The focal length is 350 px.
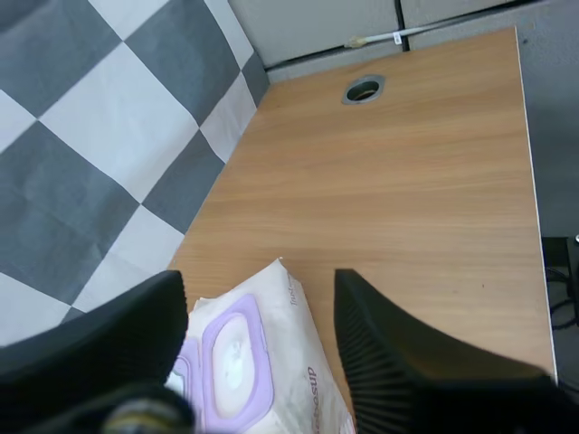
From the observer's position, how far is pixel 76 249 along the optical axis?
41.8 centimetres

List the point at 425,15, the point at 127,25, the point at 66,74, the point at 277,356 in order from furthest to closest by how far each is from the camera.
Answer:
the point at 425,15 > the point at 127,25 > the point at 66,74 > the point at 277,356

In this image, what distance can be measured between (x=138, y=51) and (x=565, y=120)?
67.0cm

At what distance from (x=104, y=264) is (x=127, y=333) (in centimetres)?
40.2

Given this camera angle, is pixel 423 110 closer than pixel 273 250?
No

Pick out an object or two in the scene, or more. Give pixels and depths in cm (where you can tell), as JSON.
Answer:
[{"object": "grey ring", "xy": [364, 89]}, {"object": "pack", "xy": [280, 380], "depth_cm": 24.7}]

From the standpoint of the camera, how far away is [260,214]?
49.2 centimetres

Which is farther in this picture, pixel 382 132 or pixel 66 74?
pixel 382 132

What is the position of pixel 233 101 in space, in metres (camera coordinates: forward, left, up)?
(0.627, 0.111, 0.204)

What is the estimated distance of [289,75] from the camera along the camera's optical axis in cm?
71.8

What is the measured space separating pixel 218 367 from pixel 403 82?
19.58 inches

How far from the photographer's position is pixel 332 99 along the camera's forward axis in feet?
2.014

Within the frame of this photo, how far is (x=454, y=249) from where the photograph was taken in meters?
0.348

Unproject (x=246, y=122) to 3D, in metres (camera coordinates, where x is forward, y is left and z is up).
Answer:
(0.664, 0.093, 0.176)

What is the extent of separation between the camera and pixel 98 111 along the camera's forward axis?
438 millimetres

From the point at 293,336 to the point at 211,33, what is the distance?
517 millimetres

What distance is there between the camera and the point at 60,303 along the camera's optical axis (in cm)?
39.7

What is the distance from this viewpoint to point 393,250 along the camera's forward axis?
1.227 ft
